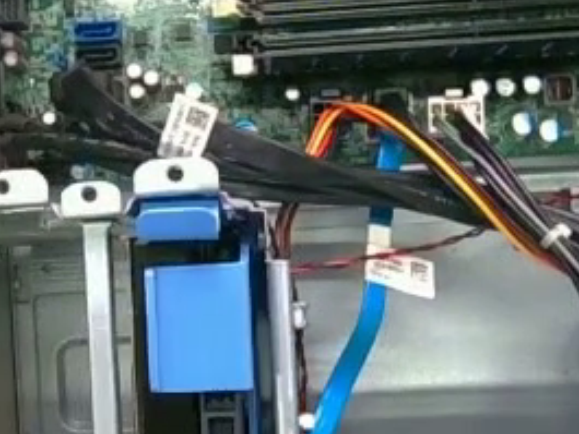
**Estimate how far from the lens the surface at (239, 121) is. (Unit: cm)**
That's 32.0 centimeters.

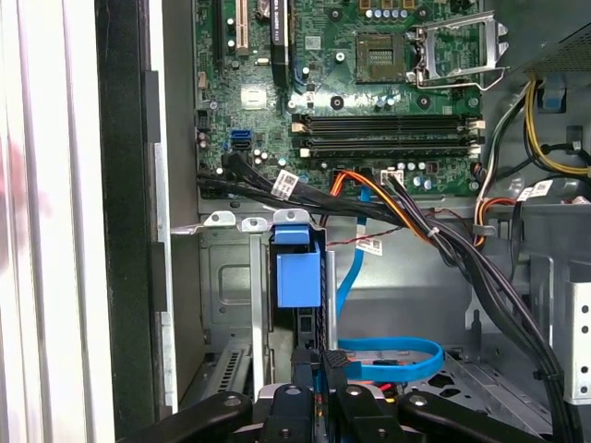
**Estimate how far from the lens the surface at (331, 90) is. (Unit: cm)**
That's 31.5 centimeters.

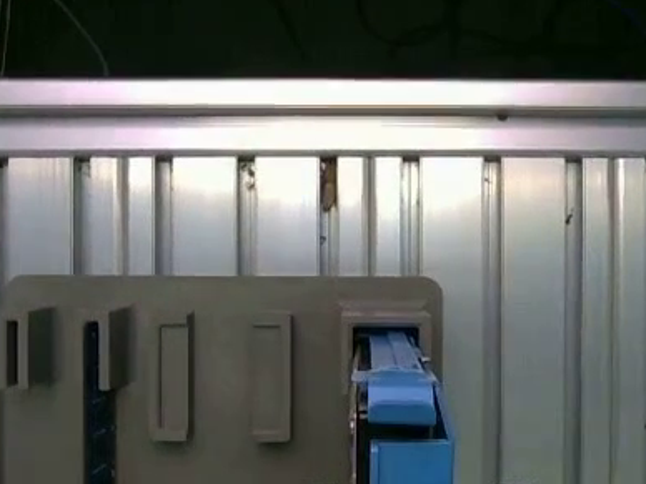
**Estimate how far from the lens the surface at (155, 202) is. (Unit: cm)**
That's 33.0 centimeters.

